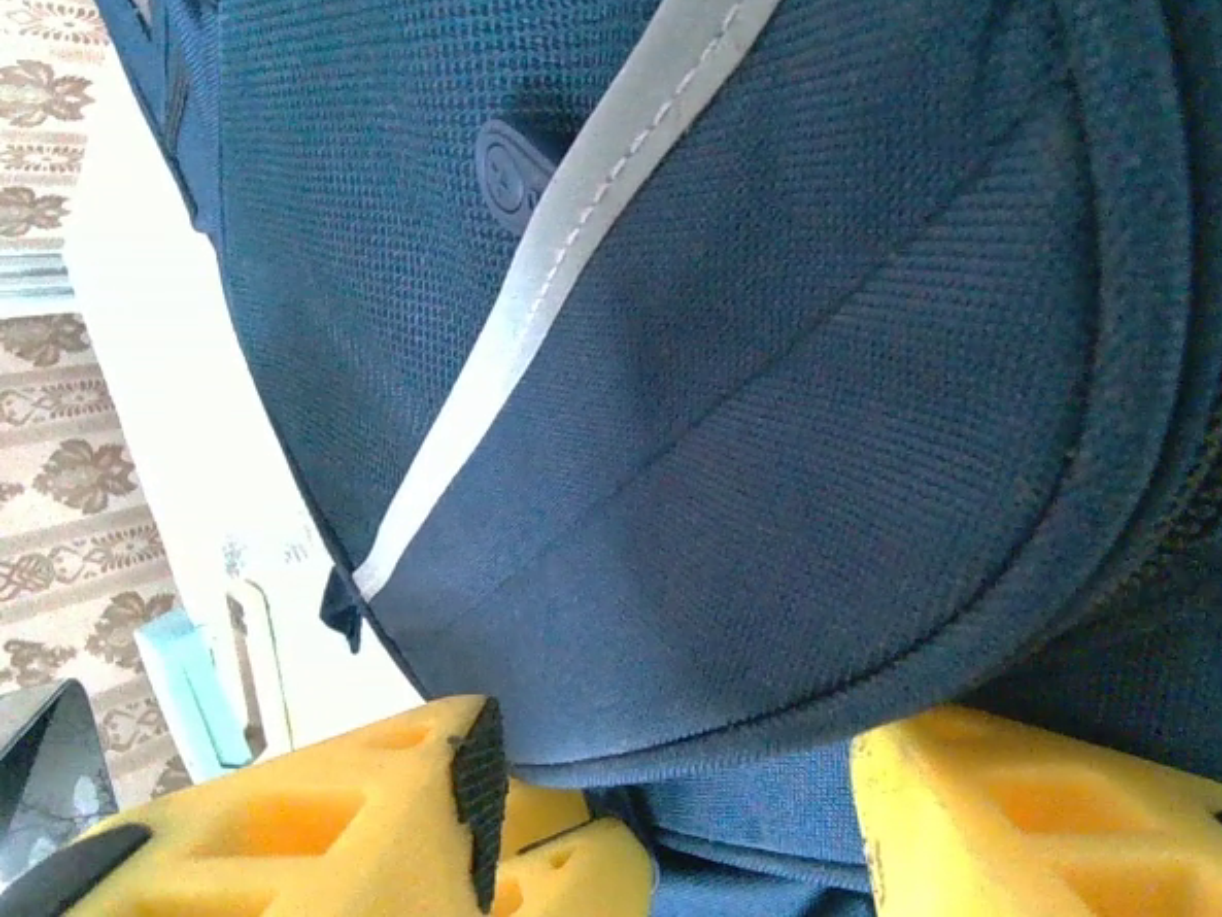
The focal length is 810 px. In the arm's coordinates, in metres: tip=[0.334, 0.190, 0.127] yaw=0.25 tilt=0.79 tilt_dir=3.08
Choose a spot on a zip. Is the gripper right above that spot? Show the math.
Zip: at (1218, 338)
Where the gripper would land: (731, 693)
Error right in the picture ≈ 0.047 m
Error up in the picture ≈ 0.047 m
Picture right, in the arm's axes = (cos(yaw), sin(yaw)) = (cos(0.25), sin(0.25)) = (0.969, 0.247)
Picture up, in the arm's axes = (-sin(yaw), cos(yaw)) = (-0.247, 0.969)
Move = error right · picture right + error up · picture up = 0.047 · (0.969, 0.247) + 0.047 · (-0.247, 0.969) = (0.034, 0.057) m
Target = tip + move = (0.334, 0.190) + (0.034, 0.057) = (0.368, 0.247) m
Distance to move = √(0.034² + 0.057²) = 0.066 m
Lined up (within 0.02 m)? 0.066 ≥ 0.02, so no
